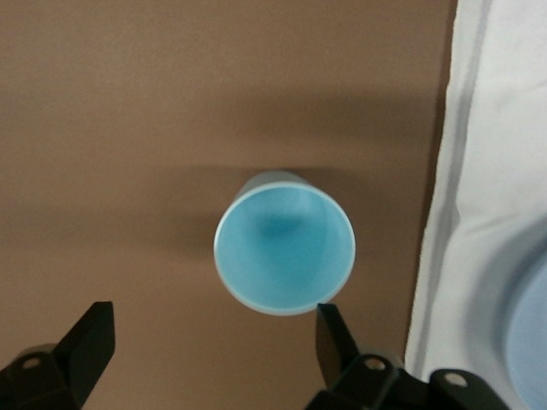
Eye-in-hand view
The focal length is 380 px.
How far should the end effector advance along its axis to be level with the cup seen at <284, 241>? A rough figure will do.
11 centimetres.
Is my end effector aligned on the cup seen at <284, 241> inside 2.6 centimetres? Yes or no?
No
